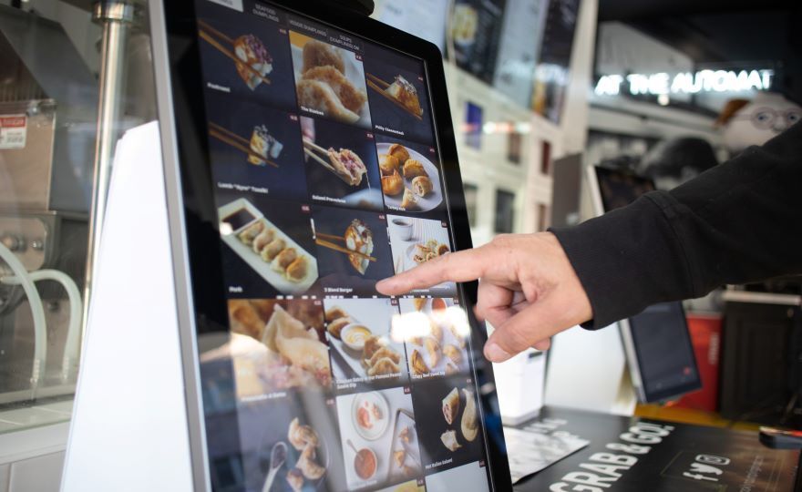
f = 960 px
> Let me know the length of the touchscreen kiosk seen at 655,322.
around 53 cm
